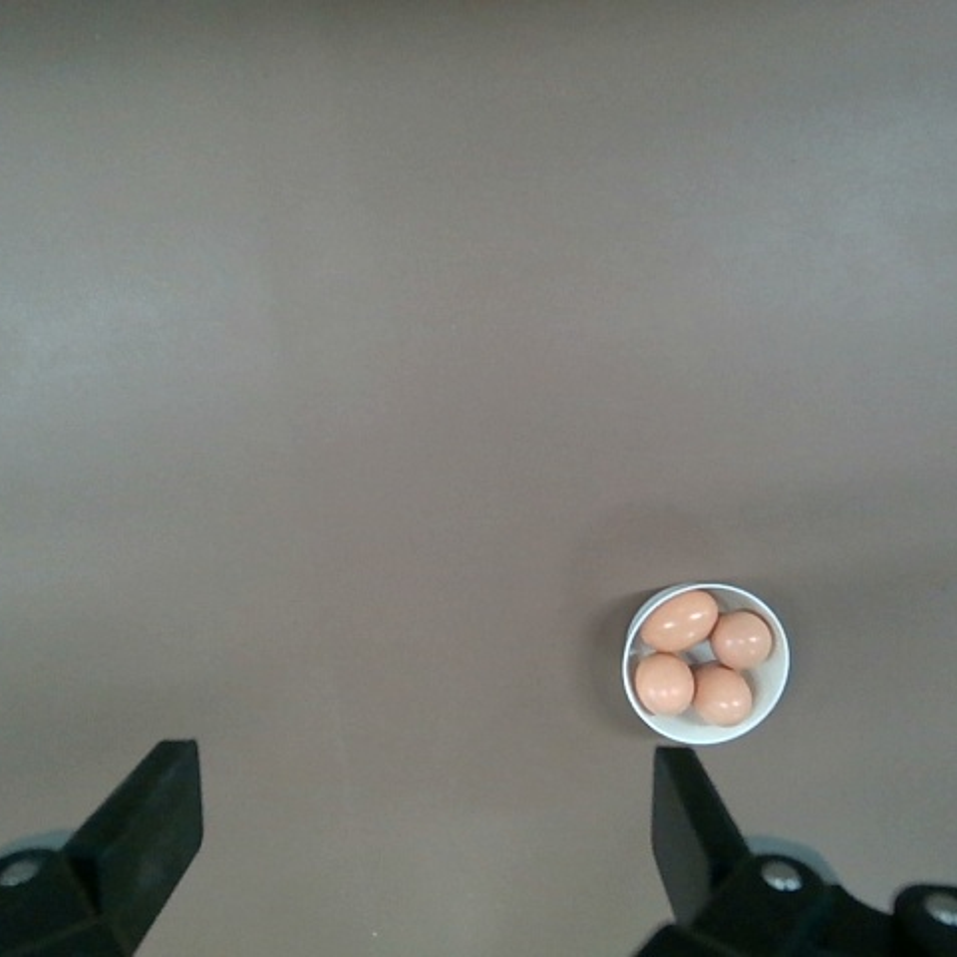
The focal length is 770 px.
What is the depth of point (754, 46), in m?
0.529
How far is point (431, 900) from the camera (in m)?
0.611
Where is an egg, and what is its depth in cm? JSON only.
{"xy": [682, 623], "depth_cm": 54.4}
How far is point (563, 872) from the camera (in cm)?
60.9
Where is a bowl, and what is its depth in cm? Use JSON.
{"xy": [766, 678], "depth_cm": 55.3}
